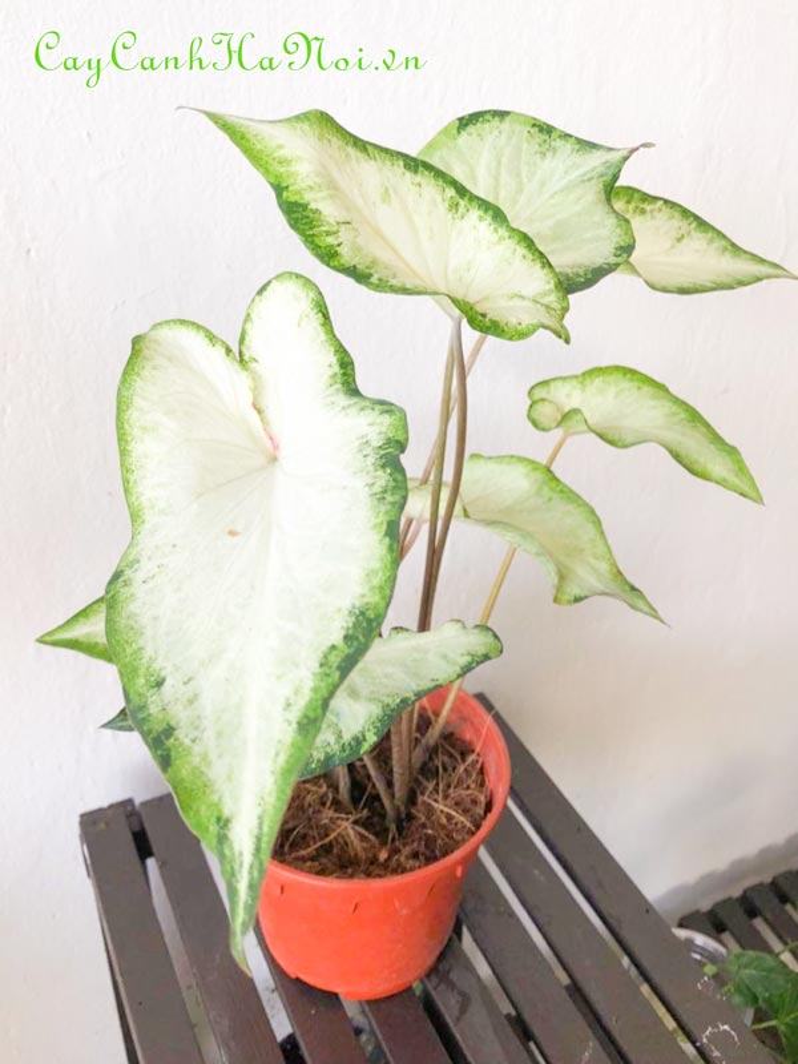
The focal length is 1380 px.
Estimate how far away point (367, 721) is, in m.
0.609
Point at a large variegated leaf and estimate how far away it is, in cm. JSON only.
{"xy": [249, 561], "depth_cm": 52.5}
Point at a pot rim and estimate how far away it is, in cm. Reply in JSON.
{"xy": [443, 861], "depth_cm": 71.9}
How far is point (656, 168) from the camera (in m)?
0.839
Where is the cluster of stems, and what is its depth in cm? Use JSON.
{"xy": [432, 565], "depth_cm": 69.2}
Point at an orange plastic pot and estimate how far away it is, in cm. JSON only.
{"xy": [381, 909], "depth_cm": 72.3}
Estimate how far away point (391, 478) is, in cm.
51.2
